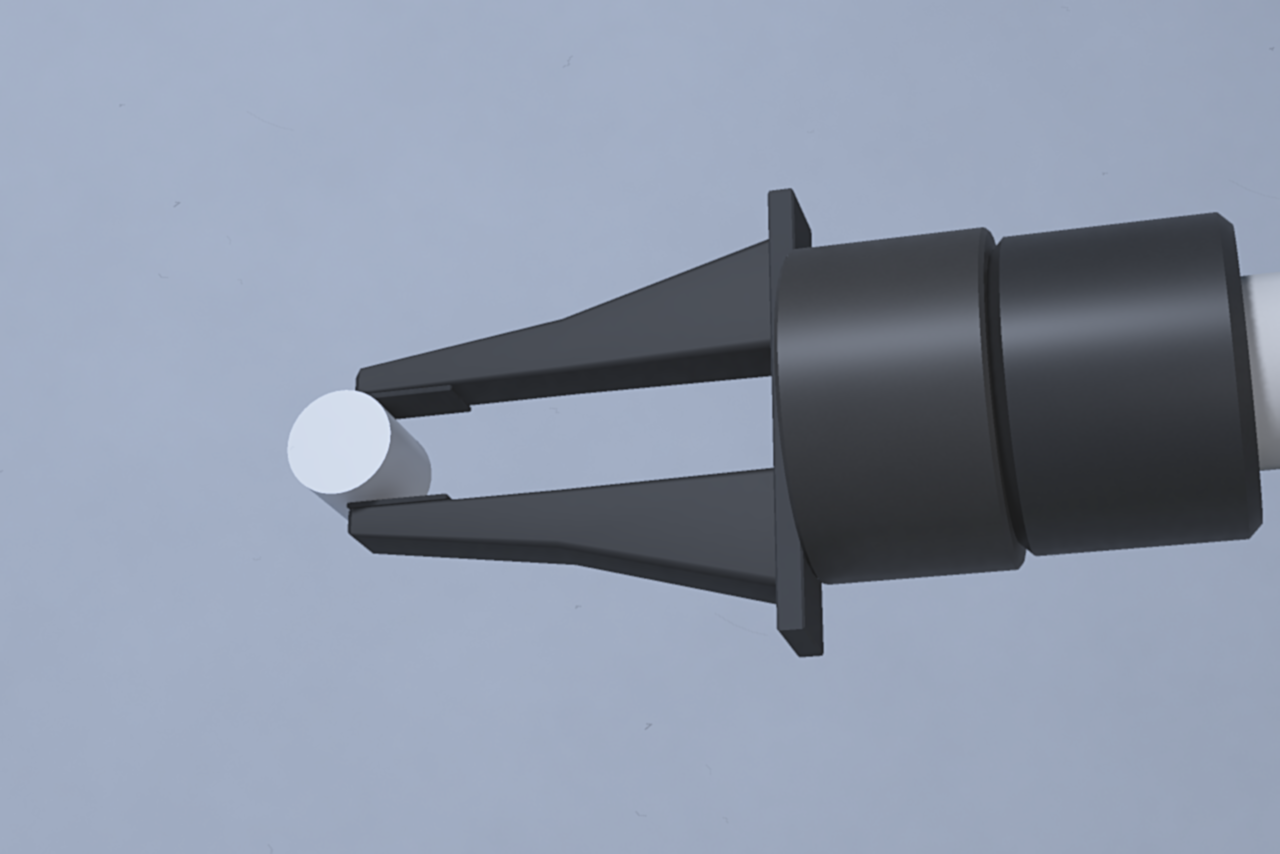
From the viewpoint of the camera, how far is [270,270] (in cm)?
81.4

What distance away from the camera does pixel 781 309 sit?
0.453 m

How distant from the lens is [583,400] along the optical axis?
797mm

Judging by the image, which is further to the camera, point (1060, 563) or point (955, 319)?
point (1060, 563)

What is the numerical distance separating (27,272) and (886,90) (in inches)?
13.16

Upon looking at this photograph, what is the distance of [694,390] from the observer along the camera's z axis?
0.800 m

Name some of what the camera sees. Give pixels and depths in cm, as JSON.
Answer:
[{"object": "cylinder", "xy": [356, 452], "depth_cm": 49.4}]

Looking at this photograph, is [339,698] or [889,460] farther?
[339,698]

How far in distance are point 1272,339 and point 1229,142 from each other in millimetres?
433

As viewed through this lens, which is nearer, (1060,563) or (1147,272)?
(1147,272)

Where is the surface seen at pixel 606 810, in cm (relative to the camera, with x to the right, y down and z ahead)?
(-1.1, 12.9, 73.8)

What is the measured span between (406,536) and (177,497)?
0.308 meters

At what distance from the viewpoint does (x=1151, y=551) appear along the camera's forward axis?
0.781 meters

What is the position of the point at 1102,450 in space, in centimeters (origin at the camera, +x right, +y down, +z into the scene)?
(9.2, 0.5, 43.5)

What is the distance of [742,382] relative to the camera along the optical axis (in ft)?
2.631

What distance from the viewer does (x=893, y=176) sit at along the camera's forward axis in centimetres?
83.8

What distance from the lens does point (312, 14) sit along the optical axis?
0.859 m

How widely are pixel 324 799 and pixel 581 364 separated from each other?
295 mm
